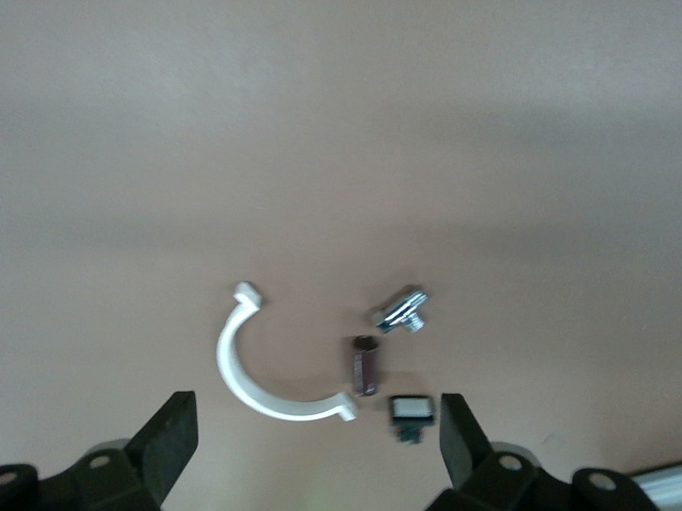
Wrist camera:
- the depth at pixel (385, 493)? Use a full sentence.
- The distance from the camera to pixel (385, 493) comes out to 54.6 cm.
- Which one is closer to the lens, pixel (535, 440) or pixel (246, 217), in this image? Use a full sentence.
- In the comparison between pixel (535, 440) and pixel (246, 217), the closer to the camera is pixel (246, 217).
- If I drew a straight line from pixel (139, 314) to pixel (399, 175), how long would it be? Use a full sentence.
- The straight-line distance between pixel (139, 314) and pixel (399, 175) is 32.1 cm.
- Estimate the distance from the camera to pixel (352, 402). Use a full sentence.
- The camera is separated from pixel (352, 402) by 49.0 cm.
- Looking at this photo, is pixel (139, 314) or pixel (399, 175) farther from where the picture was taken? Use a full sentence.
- Measured from the camera, the farther of pixel (139, 314) and pixel (399, 175) is pixel (139, 314).
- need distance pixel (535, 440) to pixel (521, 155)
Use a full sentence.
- The actual distance between pixel (535, 440) and pixel (521, 155) is close to 34.9 cm.
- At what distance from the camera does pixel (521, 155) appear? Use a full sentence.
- Pixel (521, 155) sits 38.1 cm from the camera.
